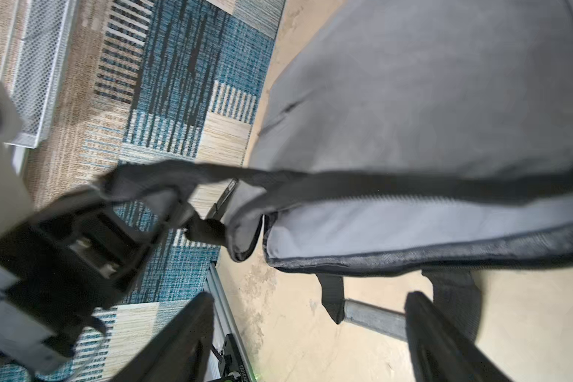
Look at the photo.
Q: Which way, and how far, should the hand shift sideways to be centered on the bag at pixel x=438, y=80? Use cm. Round it.
A: 9 centimetres right
Q: how far ahead of the gripper tips is the bag at pixel x=438, y=80 along its axis
Use cm. Round it.
A: approximately 13 centimetres
Q: What is the up/down distance the TCP must travel in the tool frame to align with the bag at pixel x=438, y=80? Use cm. Round it.
A: 6 centimetres up
